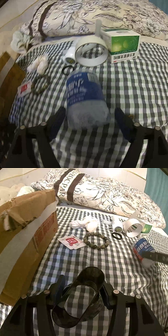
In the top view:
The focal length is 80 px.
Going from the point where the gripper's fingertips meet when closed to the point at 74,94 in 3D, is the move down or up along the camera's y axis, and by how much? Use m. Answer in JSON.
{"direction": "up", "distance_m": 0.027}

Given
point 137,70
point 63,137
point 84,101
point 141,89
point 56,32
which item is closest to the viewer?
point 84,101

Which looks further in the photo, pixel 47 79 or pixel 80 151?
pixel 47 79

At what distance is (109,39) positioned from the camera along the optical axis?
14.5 centimetres

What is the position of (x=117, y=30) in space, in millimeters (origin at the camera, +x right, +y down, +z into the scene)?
(82, -139, 158)

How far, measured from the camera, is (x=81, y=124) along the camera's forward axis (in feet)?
0.293

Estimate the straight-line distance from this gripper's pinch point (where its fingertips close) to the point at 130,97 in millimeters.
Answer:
81

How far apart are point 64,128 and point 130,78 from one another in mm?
175

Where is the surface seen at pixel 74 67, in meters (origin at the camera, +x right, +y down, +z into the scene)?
(-0.026, -0.046, 0.220)

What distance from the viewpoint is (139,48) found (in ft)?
0.690

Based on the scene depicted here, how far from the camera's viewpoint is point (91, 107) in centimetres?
9.1

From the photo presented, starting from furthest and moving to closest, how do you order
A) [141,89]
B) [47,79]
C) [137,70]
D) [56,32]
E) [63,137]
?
[56,32], [47,79], [137,70], [141,89], [63,137]

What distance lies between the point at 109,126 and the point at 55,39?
520 millimetres

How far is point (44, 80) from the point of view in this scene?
221mm

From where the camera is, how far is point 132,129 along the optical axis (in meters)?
0.057

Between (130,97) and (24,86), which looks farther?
(24,86)

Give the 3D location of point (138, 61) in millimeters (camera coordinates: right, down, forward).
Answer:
(151, -66, 179)

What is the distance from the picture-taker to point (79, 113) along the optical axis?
0.091m

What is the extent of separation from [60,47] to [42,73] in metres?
0.145

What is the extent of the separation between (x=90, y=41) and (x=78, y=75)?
81 mm

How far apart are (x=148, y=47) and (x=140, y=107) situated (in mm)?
240

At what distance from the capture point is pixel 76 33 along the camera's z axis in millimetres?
324

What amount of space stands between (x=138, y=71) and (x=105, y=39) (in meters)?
0.114

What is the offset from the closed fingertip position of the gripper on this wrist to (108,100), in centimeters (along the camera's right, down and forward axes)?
(3.5, -0.8, 1.9)

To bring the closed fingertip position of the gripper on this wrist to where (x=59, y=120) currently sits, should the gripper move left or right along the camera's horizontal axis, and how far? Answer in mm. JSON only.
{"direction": "left", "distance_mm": 40}

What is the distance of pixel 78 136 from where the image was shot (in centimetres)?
11.6

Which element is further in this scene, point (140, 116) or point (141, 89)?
point (141, 89)
